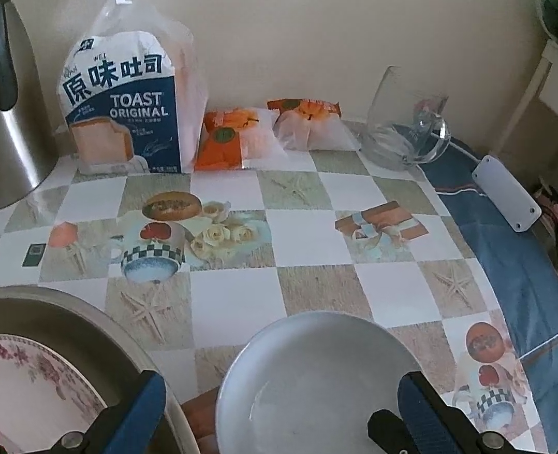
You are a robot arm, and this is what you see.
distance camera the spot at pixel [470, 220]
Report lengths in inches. Around 13.4 in
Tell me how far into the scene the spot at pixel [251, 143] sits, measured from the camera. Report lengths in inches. Around 12.1 in
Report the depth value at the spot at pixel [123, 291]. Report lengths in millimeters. Around 213 mm
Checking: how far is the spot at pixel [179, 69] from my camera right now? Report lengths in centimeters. Around 22.8 cm
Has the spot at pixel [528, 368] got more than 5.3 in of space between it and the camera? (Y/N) Y
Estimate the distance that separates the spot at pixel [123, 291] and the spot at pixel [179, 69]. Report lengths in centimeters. Around 18.0 cm
